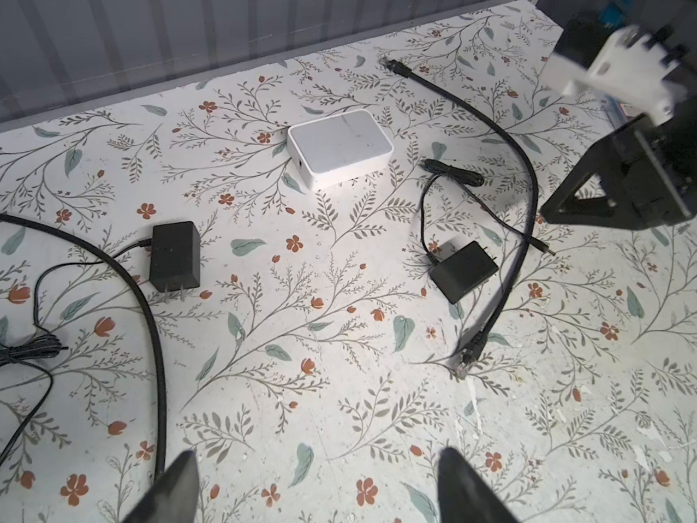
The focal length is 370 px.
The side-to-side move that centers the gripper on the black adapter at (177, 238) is 11.5 cm left.
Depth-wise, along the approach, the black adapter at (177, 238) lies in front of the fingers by 22.5 cm.
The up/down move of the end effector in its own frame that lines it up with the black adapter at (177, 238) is 3.6 cm down.
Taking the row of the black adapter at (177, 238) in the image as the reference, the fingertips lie below it.
